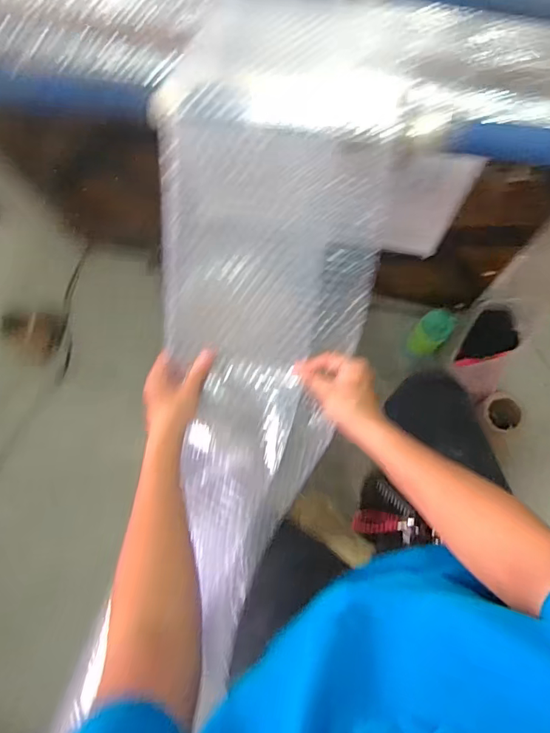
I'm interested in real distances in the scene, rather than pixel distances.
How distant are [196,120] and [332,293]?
8.88 inches

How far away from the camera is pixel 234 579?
0.54 meters

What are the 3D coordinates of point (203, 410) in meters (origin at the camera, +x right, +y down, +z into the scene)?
(-0.088, 0.052, 0.617)

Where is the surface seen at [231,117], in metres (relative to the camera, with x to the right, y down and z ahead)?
(-0.043, -0.247, 0.460)

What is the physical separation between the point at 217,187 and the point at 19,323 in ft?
2.96

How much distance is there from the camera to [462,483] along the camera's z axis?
445 mm

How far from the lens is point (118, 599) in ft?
1.38

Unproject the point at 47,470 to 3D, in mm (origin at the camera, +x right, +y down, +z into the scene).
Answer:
(-571, 255, 1291)

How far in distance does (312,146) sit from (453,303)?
2.093 feet

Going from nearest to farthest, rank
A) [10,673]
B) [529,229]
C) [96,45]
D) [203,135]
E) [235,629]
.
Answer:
1. [203,135]
2. [235,629]
3. [96,45]
4. [529,229]
5. [10,673]

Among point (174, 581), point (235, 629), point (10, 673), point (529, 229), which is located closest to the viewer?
point (174, 581)

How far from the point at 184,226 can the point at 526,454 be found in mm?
1024

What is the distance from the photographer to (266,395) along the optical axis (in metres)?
0.59

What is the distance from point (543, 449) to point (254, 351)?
891mm

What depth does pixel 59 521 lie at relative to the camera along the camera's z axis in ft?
4.26

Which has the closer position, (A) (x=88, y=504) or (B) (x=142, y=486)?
(B) (x=142, y=486)

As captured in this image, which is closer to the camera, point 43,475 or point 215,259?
point 215,259

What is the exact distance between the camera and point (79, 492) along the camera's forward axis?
4.339 ft

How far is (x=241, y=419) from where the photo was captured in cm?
60.3

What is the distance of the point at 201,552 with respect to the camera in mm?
574

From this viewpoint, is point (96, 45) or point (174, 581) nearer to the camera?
point (174, 581)

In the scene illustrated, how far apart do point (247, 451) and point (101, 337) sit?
86.8 cm

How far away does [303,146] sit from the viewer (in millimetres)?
460
